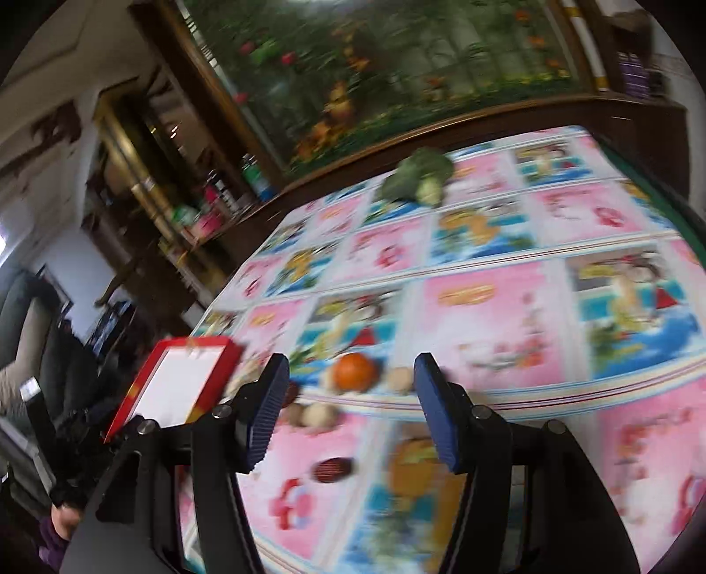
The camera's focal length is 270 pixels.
Depth reading at the spot at [233, 343]? I need it in centimeters. Just the number. 33.7
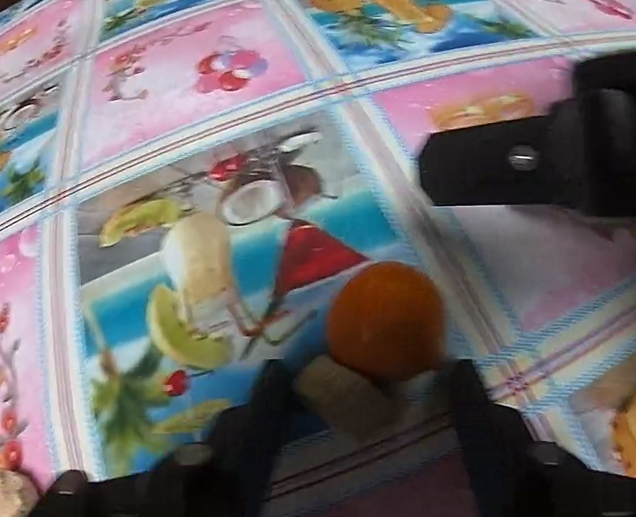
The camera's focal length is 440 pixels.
Depth reading at the spot at [280, 57]? I need it in centimeters. Just the number. 21.7
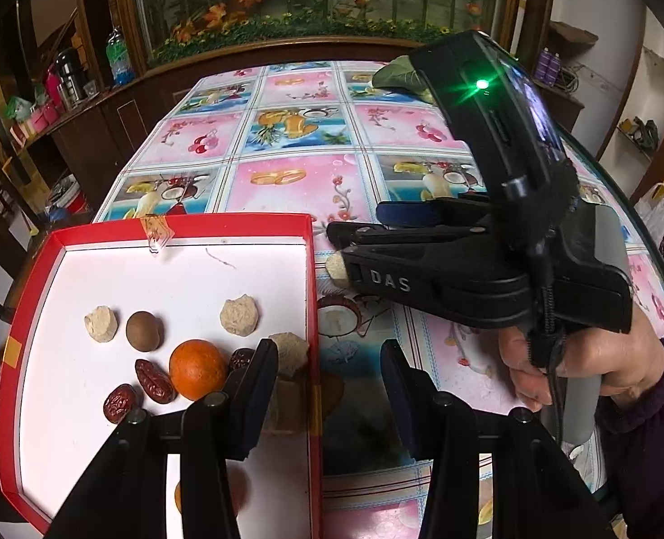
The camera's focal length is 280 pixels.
Depth reading at the spot at [221, 400]? I need it in centimeters. Just the number. 7.4
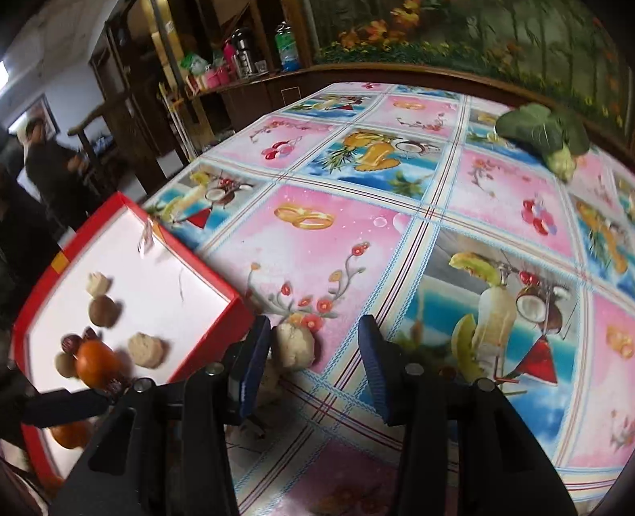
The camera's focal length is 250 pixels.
Depth reading at the spot at [435, 179]? I need it in centimeters. Just the number. 19.8
